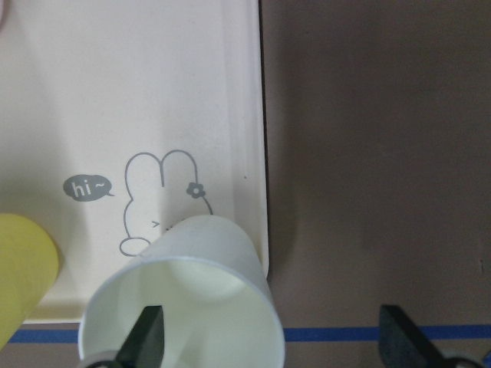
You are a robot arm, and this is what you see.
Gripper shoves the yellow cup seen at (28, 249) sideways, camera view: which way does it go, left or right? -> Left.
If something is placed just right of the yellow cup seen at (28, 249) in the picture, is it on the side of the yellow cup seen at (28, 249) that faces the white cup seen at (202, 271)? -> Yes.
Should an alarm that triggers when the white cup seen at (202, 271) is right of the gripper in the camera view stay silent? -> Yes.
